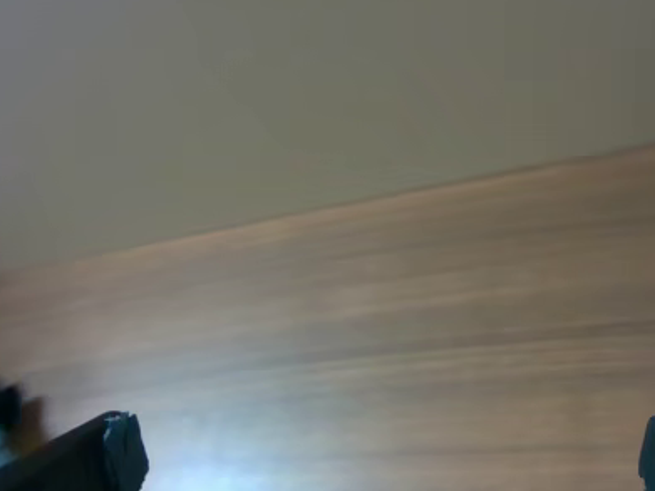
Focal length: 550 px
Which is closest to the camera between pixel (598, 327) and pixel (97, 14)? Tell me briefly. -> Of pixel (598, 327) and pixel (97, 14), the one in front from the camera's view is pixel (598, 327).
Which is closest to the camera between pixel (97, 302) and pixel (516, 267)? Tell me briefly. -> Of pixel (97, 302) and pixel (516, 267), the one in front from the camera's view is pixel (516, 267).
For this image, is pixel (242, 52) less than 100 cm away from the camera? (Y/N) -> Y.
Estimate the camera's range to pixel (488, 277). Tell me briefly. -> Measured from the camera, pixel (488, 277) is 53.9 cm away.
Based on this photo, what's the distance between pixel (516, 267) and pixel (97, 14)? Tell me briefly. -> The distance of pixel (516, 267) from pixel (97, 14) is about 48.1 cm.
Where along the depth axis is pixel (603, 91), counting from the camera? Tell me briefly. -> In camera coordinates, pixel (603, 91) has a depth of 51.5 cm.
